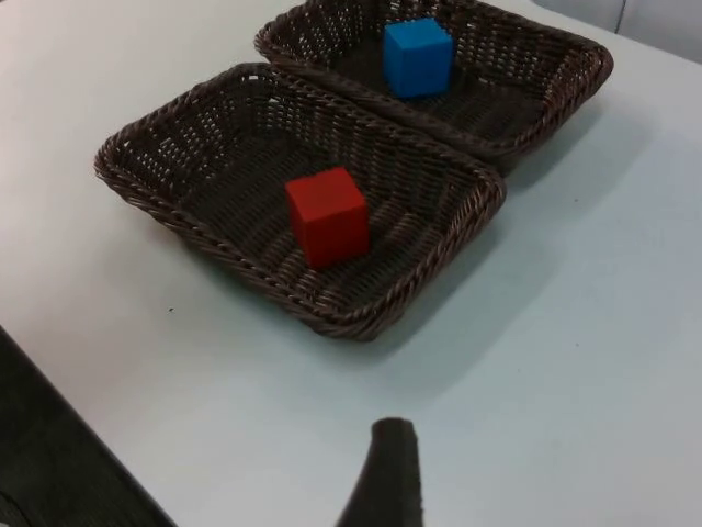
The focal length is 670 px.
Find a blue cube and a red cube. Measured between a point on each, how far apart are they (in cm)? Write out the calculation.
Blue cube: pixel (417, 56), depth: about 61.1 cm
Red cube: pixel (326, 215), depth: about 47.4 cm
Gap in the image plane: about 17.6 cm
Depth gap = 61.1 - 47.4 = 13.7 cm
Straight-line distance = sqrt(gap in the image plane^2 + depth gap^2) = sqrt(17.6^2 + 13.7^2) = 22.3 cm
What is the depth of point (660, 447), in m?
0.41
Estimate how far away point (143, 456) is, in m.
0.42
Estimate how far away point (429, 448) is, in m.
0.42
